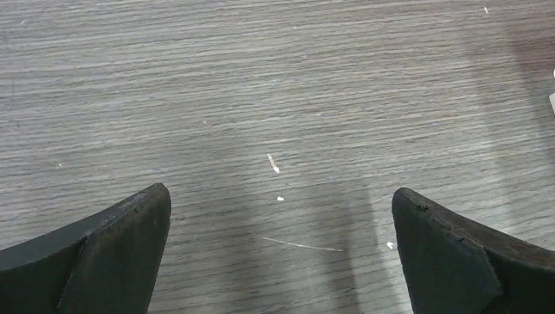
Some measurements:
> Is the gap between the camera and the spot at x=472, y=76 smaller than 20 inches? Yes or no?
yes
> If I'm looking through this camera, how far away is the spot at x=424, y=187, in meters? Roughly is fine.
0.18 meters
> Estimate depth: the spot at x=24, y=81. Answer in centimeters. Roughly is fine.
19 centimeters
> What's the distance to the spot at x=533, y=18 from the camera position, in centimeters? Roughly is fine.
22 centimeters
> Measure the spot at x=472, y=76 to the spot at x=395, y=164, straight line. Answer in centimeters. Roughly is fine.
7 centimeters
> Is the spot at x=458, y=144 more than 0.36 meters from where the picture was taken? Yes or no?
no
